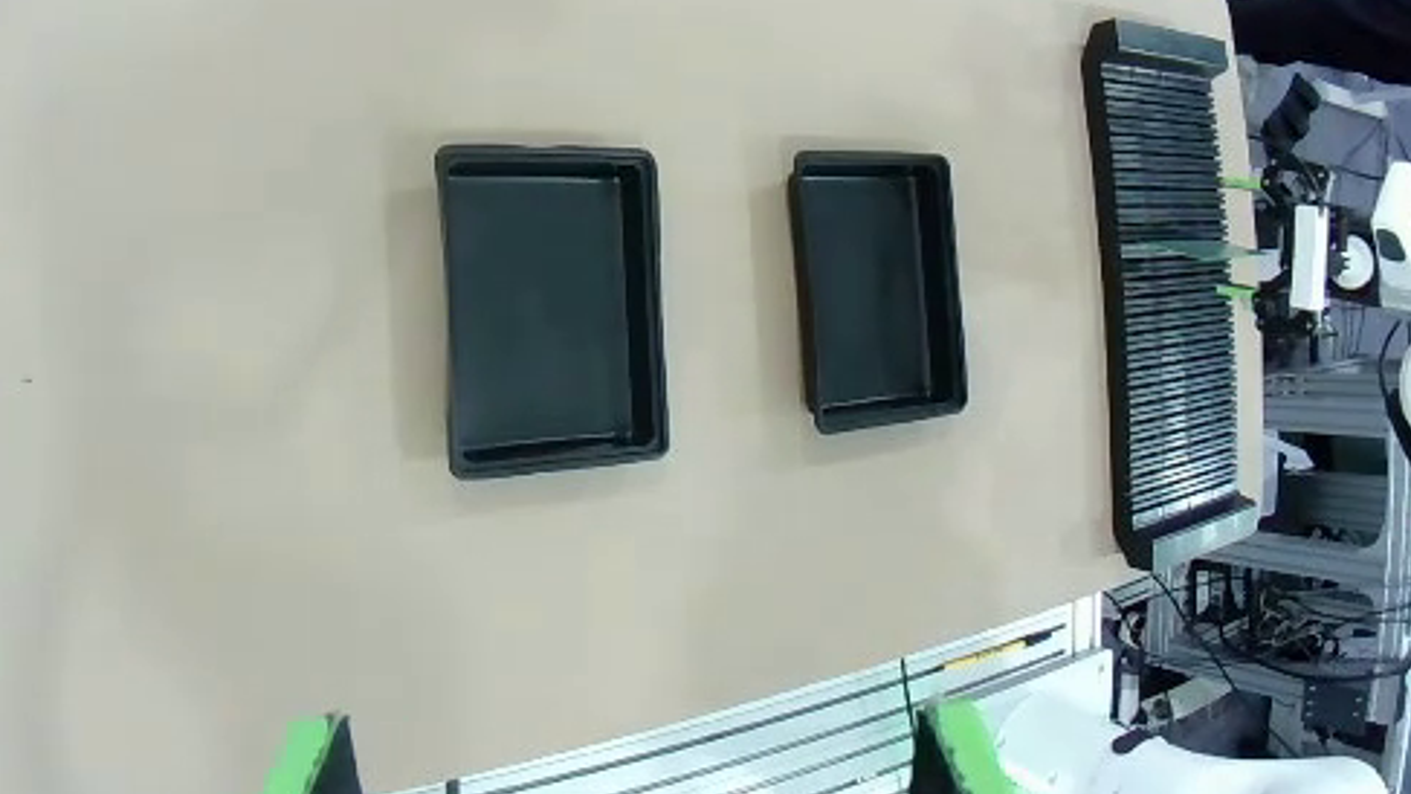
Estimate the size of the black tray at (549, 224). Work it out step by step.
Physical span ≈ 18.9 cm
Edge pixels: (546, 148), (559, 466)
Span in the image = √((559 − 546)² + (466 − 148)²) = 318 px
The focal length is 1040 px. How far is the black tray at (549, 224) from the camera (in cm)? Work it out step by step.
Distance = focal length × physical span / span in the image = 1040 × 18.9 / 318 = 61.8 cm
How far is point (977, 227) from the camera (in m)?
0.78
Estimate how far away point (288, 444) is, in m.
0.57
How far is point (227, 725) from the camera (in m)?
0.56
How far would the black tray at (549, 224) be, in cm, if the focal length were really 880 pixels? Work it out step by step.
Distance = focal length × physical span / span in the image = 880 × 18.9 / 318 = 52.3 cm
